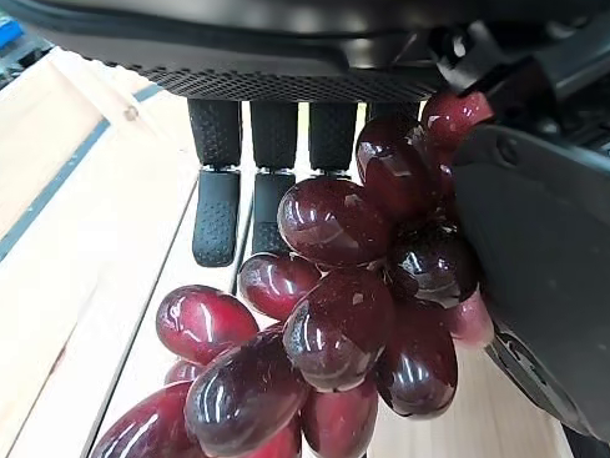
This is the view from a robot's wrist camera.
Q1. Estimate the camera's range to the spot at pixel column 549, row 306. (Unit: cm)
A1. approx. 6.7 cm

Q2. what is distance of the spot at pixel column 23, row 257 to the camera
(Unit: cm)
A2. approx. 24.8 cm

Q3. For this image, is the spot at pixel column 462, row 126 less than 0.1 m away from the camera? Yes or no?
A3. yes

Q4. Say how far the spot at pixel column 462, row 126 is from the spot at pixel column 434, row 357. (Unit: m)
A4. approx. 0.051 m

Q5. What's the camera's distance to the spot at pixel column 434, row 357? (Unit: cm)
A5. approx. 8.3 cm

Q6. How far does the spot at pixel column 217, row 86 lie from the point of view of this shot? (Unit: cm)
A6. approx. 8.2 cm

